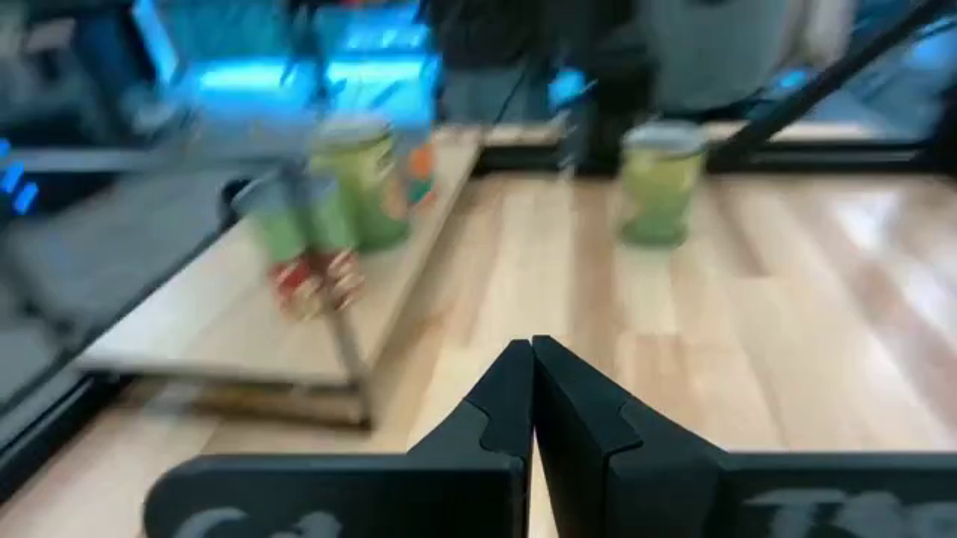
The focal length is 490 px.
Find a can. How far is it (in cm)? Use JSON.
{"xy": [663, 147], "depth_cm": 41.9}
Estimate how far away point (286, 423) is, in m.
0.318
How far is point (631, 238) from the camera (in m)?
0.465
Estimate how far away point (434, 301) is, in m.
0.418
